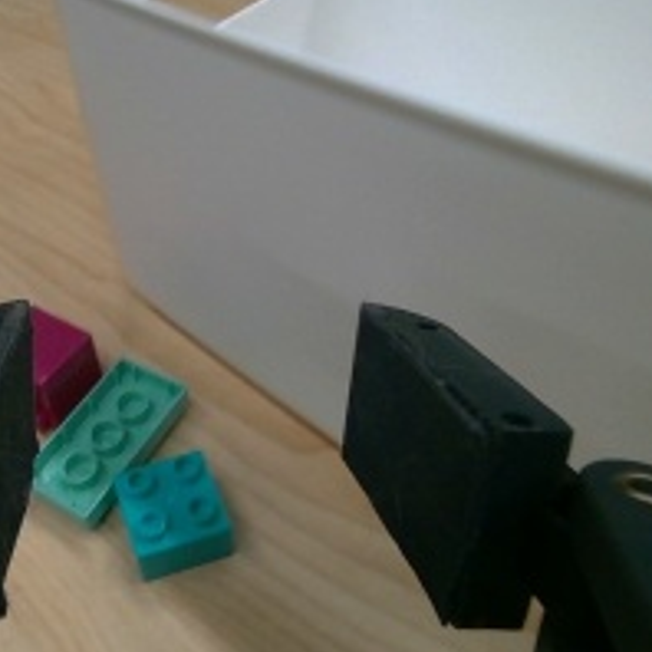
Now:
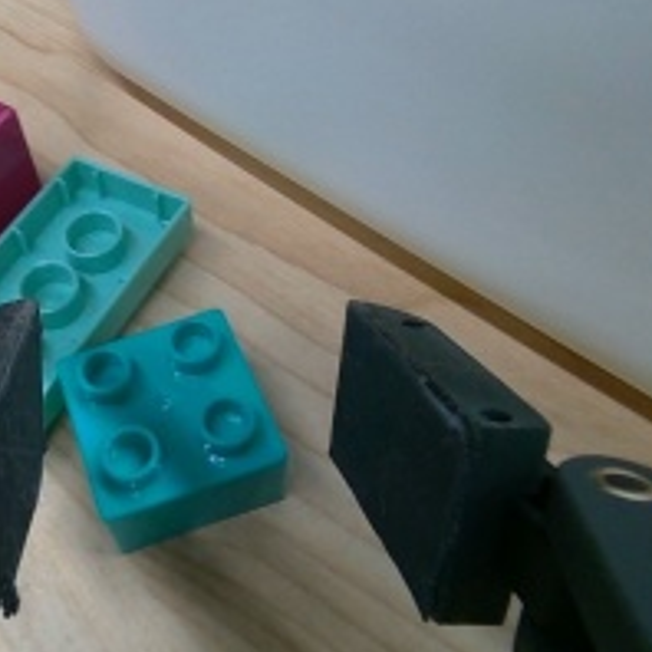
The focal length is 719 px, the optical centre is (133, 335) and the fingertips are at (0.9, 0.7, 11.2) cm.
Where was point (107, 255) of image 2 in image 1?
[140, 415]
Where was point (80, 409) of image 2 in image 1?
[125, 501]
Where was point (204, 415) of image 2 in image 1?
[189, 505]
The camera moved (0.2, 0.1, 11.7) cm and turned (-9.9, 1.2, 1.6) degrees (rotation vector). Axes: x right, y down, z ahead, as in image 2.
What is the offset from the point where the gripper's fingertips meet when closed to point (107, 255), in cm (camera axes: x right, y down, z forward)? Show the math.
Match in image 1: (140, 415)
Lens distortion: small, but the shift is too small to rely on once the turn is undone
Depth by eye ≈ 14.9 cm
Right of the camera = (x - centre x) · depth / focal length = (107 - 133) · 14.9 / 719 = -0.5 cm
Down from the camera = (y - centre y) · depth / focal length = (255 - 335) · 14.9 / 719 = -1.7 cm
From the fingertips = (right, down, depth) - fingertips = (-0.5, -1.7, 14.9) - (0.9, 0.7, 11.2) = (-1.4, -2.4, 3.7) cm
Would the fingertips close on that exact spot? no
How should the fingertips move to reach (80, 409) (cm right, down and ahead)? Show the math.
Match in image 1: (125, 501)
Lens distortion: small, but the shift is too small to rely on once the turn is undone
Depth by eye ≈ 12.2 cm
Right of the camera = (x - centre x) · depth / focal length = (80 - 133) · 12.2 / 719 = -0.9 cm
Down from the camera = (y - centre y) · depth / focal length = (409 - 335) · 12.2 / 719 = 1.3 cm
From the fingertips = (right, down, depth) - fingertips = (-0.9, 1.3, 12.2) - (0.9, 0.7, 11.2) = (-1.8, 0.6, 1.0) cm
Would the fingertips close on that exact spot? maybe
